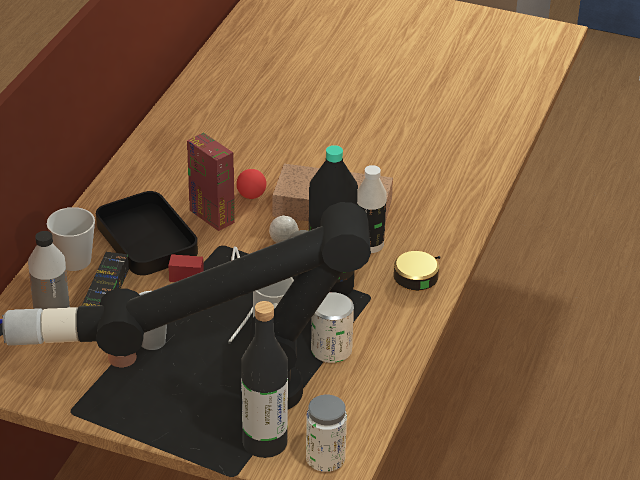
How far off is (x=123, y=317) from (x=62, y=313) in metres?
0.111

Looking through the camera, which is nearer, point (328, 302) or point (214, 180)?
point (328, 302)

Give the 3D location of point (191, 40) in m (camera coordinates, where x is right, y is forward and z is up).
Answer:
(-0.299, 3.902, 0.464)

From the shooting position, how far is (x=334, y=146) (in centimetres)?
299.3

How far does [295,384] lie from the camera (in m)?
2.910

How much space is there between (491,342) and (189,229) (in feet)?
3.689

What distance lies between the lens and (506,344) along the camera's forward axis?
4.106m

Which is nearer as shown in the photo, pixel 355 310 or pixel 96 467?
pixel 355 310

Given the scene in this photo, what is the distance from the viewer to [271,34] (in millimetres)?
3879

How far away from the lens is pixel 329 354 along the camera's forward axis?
2988mm

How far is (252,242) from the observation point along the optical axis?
3.274m

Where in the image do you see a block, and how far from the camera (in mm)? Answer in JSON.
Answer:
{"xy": [184, 267], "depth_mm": 3150}

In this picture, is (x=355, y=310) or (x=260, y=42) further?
(x=260, y=42)

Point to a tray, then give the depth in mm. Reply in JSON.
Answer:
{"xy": [146, 231], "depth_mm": 3290}

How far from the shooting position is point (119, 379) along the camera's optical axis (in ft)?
9.721

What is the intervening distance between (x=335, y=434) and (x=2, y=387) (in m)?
0.619

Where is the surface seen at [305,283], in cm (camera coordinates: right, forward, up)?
(-2.4, 276.0, -7.2)

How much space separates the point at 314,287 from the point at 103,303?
362 millimetres

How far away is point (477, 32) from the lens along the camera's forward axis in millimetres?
3902
